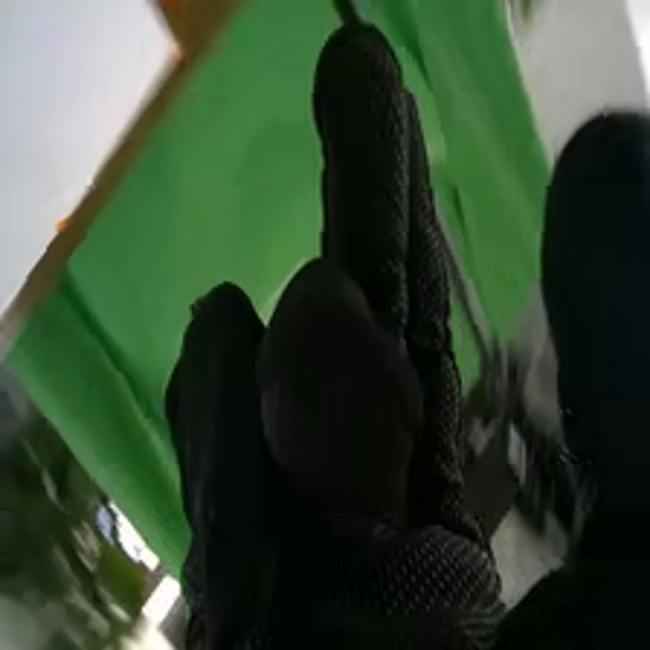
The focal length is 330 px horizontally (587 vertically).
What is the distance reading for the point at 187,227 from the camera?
3.729ft

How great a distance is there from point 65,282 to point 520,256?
6.037 ft

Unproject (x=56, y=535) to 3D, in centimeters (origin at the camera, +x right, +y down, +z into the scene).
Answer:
(-181.1, 79.9, 216.6)

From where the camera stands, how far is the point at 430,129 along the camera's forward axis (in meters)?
1.32

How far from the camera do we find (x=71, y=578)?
7.260 feet

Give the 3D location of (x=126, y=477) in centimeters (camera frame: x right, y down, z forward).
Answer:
(-77.4, 33.4, 124.7)

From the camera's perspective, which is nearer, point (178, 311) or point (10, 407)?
point (178, 311)

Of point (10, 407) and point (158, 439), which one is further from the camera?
point (10, 407)

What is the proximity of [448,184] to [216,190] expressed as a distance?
2.999 ft

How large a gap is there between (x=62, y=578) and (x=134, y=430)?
1.57 meters

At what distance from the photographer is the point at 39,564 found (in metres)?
2.10

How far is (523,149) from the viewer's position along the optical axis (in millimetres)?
1433

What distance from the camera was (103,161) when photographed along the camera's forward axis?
1.142ft

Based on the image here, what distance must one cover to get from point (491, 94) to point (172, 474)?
1.58 metres

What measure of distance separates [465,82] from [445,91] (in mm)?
100

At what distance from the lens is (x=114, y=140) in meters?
0.35

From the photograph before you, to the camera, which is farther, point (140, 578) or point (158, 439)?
point (140, 578)

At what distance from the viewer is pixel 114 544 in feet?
7.97

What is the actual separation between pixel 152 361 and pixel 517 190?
1.56 metres

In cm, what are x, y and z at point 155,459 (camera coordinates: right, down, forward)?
(-67.3, 30.1, 126.9)

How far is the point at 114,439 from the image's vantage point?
1.24 metres
